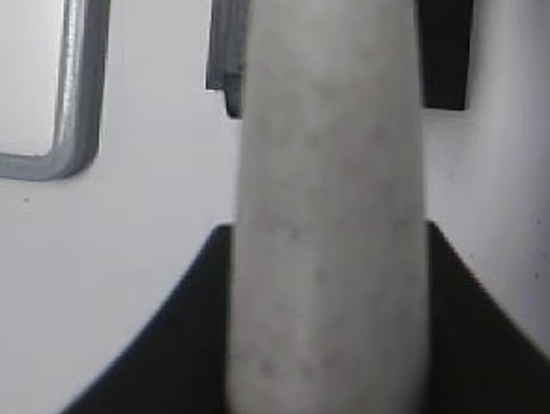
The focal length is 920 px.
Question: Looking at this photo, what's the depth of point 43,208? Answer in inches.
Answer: 11.7

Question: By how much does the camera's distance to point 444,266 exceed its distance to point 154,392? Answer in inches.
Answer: 0.9

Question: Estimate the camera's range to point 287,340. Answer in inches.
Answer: 3.4

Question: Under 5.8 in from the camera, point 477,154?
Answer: No

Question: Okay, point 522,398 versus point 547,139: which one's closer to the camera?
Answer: point 522,398

